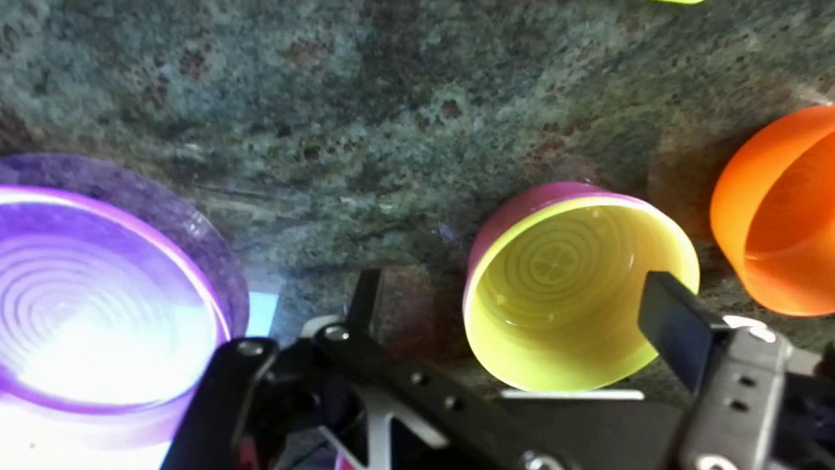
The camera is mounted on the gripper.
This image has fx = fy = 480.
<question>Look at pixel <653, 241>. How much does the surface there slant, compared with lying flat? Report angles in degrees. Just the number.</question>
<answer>80</answer>
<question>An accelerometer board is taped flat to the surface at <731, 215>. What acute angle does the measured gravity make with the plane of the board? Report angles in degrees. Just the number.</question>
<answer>13</answer>
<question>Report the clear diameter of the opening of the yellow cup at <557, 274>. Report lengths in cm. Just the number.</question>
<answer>11.1</answer>
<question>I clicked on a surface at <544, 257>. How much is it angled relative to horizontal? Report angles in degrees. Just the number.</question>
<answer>1</answer>
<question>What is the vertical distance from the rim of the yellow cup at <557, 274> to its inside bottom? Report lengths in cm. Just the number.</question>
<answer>4.8</answer>
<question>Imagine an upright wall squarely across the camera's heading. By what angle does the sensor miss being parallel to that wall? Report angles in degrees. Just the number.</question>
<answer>61</answer>
